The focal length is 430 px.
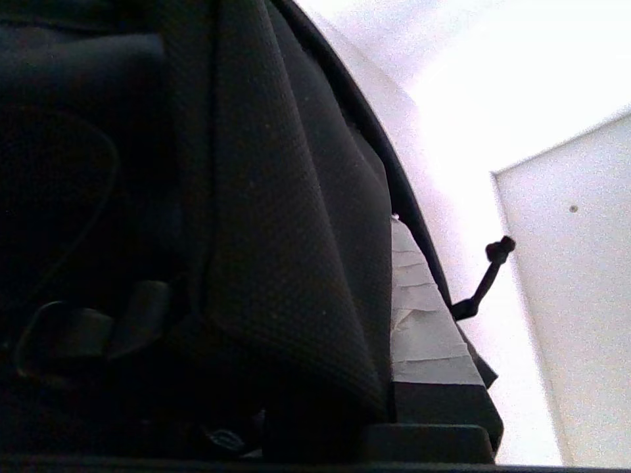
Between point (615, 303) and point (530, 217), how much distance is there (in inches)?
7.00

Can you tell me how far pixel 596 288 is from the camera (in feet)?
1.853

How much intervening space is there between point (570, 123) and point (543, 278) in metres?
0.235

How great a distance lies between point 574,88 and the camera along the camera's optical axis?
0.570 metres

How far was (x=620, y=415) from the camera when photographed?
1.639 ft

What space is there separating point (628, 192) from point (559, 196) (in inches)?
3.52

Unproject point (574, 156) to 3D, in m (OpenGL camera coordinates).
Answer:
(0.397, 0.123, -0.643)

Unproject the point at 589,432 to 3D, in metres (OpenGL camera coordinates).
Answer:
(0.344, -0.246, -0.518)

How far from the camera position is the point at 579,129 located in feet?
2.095

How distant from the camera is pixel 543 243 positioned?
637mm

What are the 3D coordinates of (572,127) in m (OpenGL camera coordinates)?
(0.391, 0.165, -0.637)

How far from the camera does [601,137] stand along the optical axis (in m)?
0.623

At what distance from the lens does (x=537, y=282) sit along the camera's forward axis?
24.53 inches

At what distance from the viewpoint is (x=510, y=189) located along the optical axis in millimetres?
702

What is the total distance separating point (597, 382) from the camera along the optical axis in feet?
1.734
